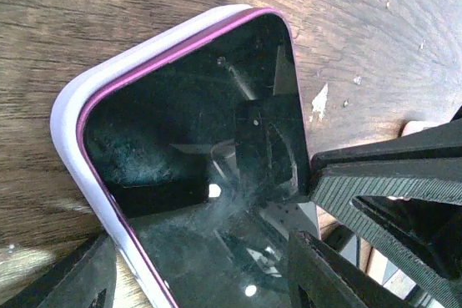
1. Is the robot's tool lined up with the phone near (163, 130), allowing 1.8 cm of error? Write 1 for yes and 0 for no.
0
